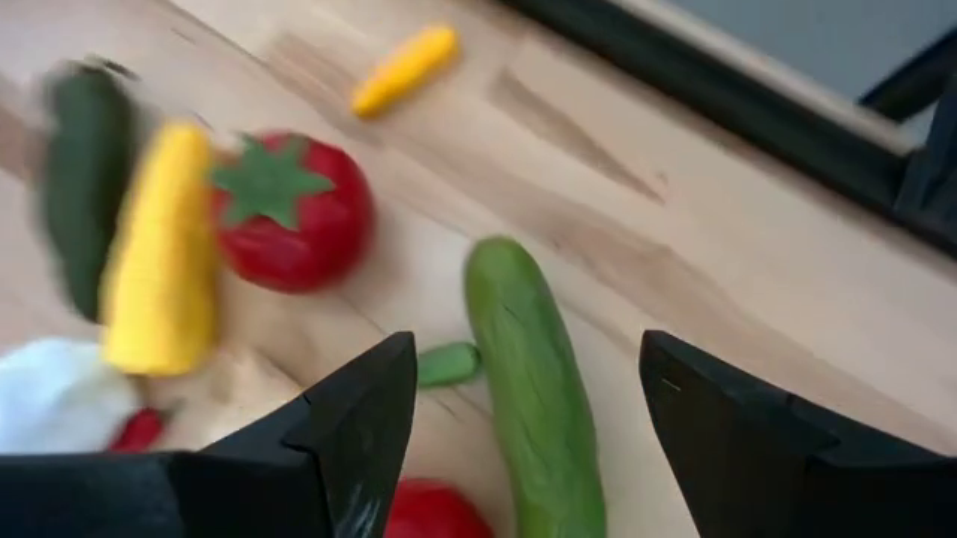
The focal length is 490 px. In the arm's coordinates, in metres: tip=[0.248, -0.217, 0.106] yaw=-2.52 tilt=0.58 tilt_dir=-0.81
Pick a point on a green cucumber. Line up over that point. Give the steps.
Green cucumber: pixel (533, 372)
Going straight down, the gripper lands at: (530, 365)
Offset right in the image ≈ 0.000 m
Offset up in the image ≈ -0.003 m
Image right, in the arm's axes = (cos(yaw), sin(yaw)) = (cos(-2.52), sin(-2.52)) = (-0.813, -0.582)
Image up, in the arm's axes = (-sin(yaw), cos(yaw)) = (0.582, -0.813)
Move = offset right × image right + offset up × image up = 0.000 × (-0.813, -0.582) + (-0.003) × (0.582, -0.813) = (-0.002, 0.002) m
Target = tip + move = (0.248, -0.217) + (-0.002, 0.002) = (0.246, -0.215) m
Distance to move = √((-0.002)² + 0.002²) = 0.003 m
Lined up before the move (within 0.02 m)? 0.003 < 0.02, so yes
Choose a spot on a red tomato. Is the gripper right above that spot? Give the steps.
Red tomato: pixel (292, 224)
Going straight down, the gripper lands at: (530, 365)
Offset right in the image ≈ -0.087 m
Offset up in the image ≈ 0.050 m
Image right, in the arm's axes = (cos(yaw), sin(yaw)) = (cos(-2.52), sin(-2.52)) = (-0.813, -0.582)
Image up, in the arm's axes = (-sin(yaw), cos(yaw)) = (0.582, -0.813)
Move = offset right × image right + offset up × image up = -0.087 × (-0.813, -0.582) + 0.050 × (0.582, -0.813) = (0.100, 0.010) m
Target = tip + move = (0.248, -0.217) + (0.100, 0.010) = (0.348, -0.207) m
Distance to move = √(0.100² + 0.010²) = 0.100 m
Lined up (within 0.02 m)? 0.100 ≥ 0.02, so no
